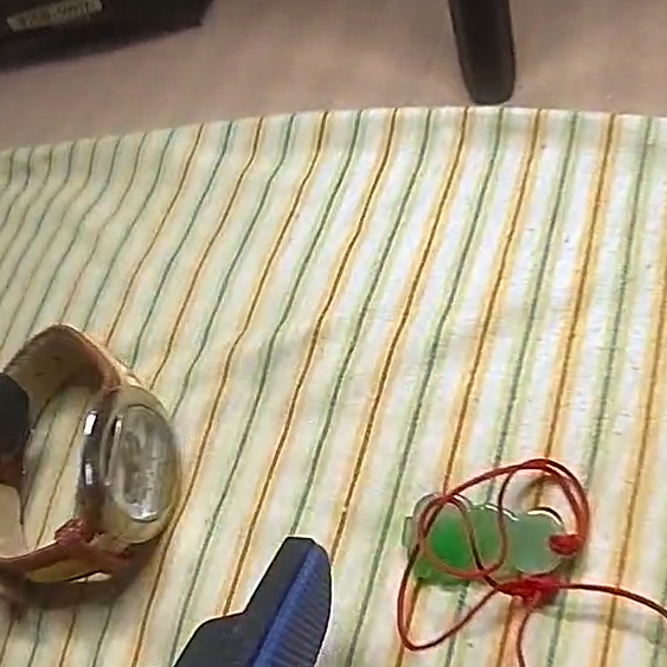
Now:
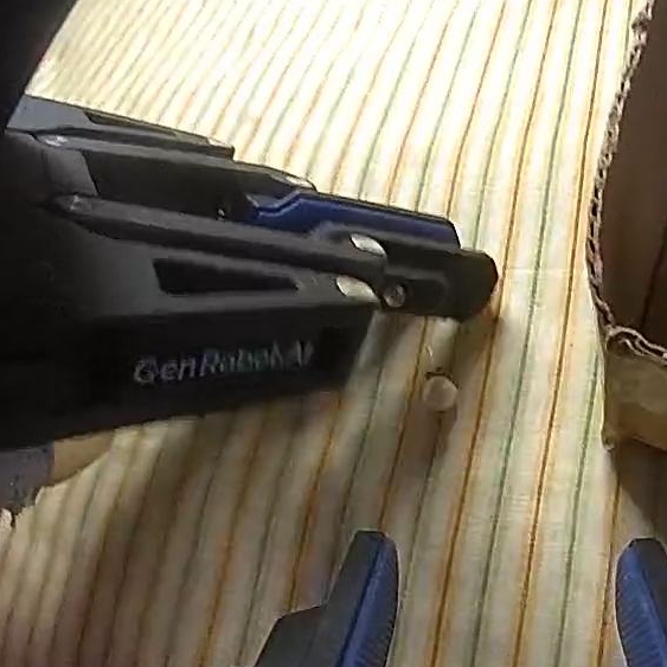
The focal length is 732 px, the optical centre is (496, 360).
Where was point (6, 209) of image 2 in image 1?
moved
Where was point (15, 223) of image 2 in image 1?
moved
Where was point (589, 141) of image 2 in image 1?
out of view
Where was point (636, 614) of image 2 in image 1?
on the gripper
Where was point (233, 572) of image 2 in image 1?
out of view
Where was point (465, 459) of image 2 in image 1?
out of view
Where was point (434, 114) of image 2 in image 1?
out of view
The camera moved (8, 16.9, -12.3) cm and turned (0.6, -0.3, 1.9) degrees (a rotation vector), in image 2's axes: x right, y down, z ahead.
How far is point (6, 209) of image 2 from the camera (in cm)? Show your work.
Match in image 1: it moved, so can't triangulate
Estimated depth ~ 8.4 cm
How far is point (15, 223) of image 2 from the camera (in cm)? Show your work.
Match in image 1: it moved, so can't triangulate
Estimated depth ~ 8.4 cm
